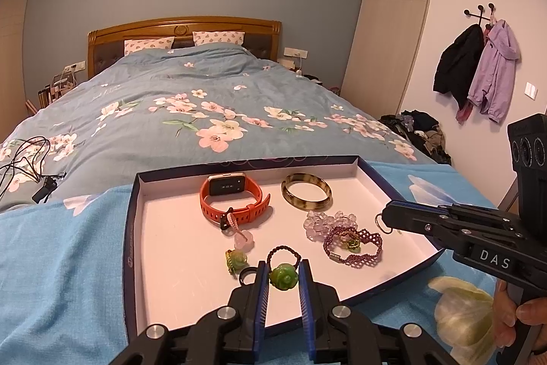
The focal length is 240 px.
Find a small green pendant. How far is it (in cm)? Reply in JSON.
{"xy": [284, 277], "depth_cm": 12.0}
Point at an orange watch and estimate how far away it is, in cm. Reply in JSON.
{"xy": [233, 183], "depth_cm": 25.1}
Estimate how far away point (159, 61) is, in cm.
126.7
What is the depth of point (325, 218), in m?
0.23
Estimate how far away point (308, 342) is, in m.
0.07
